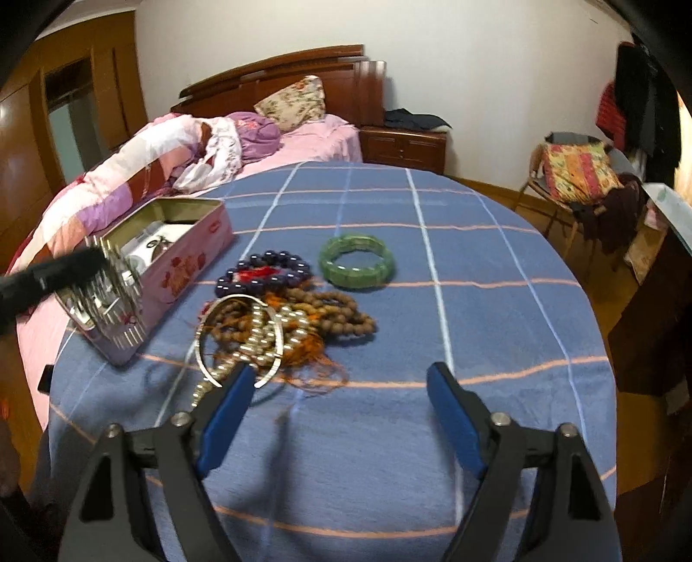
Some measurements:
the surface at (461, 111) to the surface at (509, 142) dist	420 mm.
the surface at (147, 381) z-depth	158 mm.
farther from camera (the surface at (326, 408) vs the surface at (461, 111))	The surface at (461, 111).
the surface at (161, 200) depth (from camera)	292 mm.
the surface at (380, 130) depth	1380 mm.
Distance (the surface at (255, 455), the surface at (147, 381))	108 mm.
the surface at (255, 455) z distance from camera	124 mm.
